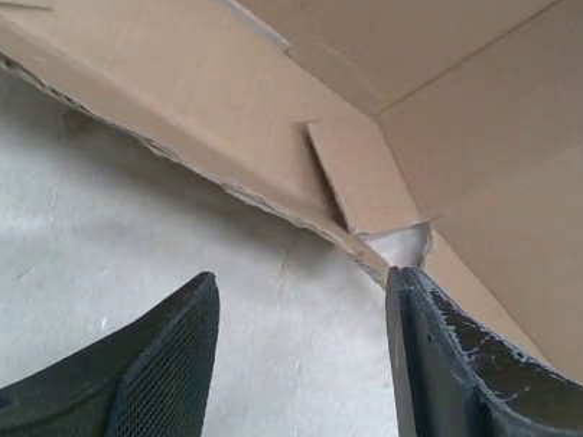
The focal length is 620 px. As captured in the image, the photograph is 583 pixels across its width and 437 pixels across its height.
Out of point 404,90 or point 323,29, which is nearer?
point 323,29

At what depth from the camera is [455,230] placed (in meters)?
0.296

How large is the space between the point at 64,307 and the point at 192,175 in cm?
7.1

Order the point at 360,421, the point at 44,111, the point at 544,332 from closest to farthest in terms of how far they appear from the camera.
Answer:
the point at 44,111 → the point at 360,421 → the point at 544,332

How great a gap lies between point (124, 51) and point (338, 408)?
0.158m

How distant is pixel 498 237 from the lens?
11.37 inches

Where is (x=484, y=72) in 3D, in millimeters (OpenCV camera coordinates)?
(85, -64, 264)

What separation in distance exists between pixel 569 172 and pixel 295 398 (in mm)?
147

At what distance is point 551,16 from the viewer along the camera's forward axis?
241 millimetres

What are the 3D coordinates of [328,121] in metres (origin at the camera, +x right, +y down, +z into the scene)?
(0.017, -0.045, 0.283)

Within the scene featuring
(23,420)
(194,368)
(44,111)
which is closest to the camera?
(23,420)

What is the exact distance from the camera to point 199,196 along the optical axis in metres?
0.245

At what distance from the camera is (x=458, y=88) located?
27.4cm

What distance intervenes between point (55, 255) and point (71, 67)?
0.062 m

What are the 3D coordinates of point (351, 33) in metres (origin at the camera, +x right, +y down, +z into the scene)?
(0.027, -0.081, 0.267)

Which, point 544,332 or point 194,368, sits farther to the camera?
point 544,332

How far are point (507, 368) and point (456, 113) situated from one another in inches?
8.21

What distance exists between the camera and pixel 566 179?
0.847 ft

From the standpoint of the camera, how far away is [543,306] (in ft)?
0.983

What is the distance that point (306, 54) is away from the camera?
0.280 metres

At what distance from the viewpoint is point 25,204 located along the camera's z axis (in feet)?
0.675

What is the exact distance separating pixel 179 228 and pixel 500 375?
0.167 meters
